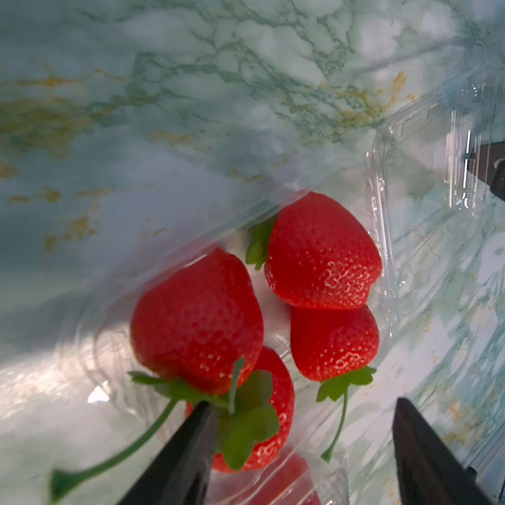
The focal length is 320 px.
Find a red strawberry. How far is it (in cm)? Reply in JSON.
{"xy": [196, 320], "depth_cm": 9.6}
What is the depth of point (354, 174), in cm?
15.3
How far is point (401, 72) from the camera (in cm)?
15.3
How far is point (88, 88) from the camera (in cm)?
8.4
